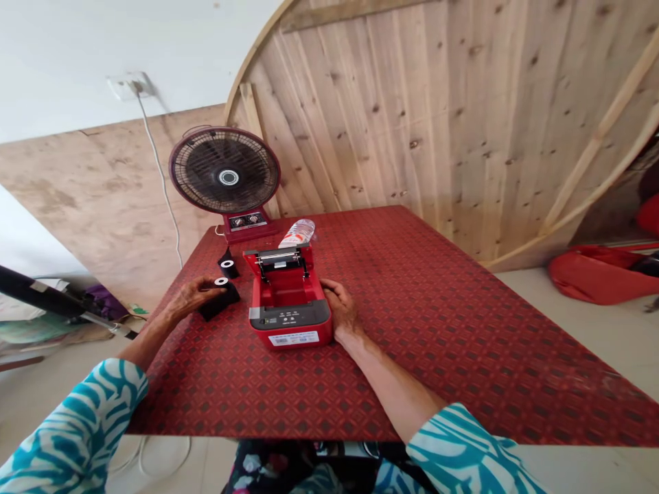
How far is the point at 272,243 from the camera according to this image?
667mm

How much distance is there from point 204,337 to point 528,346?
520mm

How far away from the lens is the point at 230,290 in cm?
43.8

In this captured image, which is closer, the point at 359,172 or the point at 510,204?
the point at 359,172

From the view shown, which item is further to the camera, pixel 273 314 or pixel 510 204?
pixel 510 204

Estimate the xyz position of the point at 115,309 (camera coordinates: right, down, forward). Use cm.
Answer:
(-128.8, 50.9, 108.7)

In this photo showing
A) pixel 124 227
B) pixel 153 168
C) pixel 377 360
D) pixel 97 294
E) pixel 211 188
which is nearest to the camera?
pixel 377 360

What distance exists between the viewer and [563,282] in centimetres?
154.0

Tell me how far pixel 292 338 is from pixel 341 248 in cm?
35.5

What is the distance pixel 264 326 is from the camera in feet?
1.00

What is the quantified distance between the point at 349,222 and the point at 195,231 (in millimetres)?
705

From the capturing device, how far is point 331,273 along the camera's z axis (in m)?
0.53

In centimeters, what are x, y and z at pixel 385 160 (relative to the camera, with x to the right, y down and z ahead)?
(20.0, -43.4, 90.1)

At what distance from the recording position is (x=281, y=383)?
319 millimetres

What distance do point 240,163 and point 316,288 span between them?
1.521 ft

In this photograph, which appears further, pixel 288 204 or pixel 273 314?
pixel 288 204

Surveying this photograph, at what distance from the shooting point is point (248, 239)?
680 mm

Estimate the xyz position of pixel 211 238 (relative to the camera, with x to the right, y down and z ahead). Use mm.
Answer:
(-410, -40, 700)

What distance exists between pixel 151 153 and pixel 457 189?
4.065 ft

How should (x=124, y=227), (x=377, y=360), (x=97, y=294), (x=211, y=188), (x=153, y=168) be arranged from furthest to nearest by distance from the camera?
(x=97, y=294) > (x=124, y=227) > (x=153, y=168) > (x=211, y=188) > (x=377, y=360)

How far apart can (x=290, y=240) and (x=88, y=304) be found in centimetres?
154.5

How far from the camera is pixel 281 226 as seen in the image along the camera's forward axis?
735 millimetres

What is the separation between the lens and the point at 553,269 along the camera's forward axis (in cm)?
158.3
